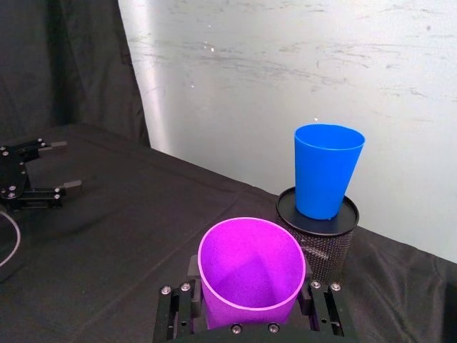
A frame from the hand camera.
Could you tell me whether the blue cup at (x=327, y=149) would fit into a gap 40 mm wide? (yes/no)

no

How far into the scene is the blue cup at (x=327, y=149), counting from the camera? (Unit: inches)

about 9.3 in

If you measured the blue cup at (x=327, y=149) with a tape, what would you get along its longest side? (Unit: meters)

about 0.096 m

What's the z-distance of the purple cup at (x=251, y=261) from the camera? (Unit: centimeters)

about 16.6 cm

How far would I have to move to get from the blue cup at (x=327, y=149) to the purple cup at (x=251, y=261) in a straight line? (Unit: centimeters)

about 12.2 cm

